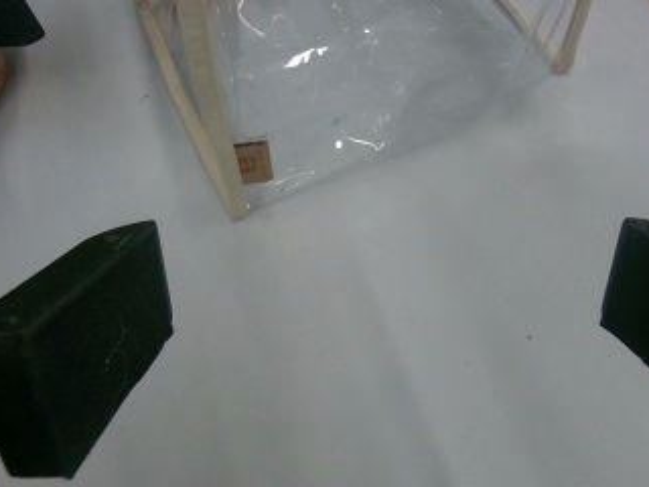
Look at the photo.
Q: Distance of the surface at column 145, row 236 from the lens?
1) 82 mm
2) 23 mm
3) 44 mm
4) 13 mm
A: 1
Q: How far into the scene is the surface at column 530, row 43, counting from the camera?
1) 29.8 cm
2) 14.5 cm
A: 1
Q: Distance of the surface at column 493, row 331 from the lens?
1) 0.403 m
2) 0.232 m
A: 2
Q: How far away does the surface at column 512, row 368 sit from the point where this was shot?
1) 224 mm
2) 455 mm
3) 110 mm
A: 1
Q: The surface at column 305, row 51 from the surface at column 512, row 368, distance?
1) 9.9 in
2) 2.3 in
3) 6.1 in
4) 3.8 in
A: 1
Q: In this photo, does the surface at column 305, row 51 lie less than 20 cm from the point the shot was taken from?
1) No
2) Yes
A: 1
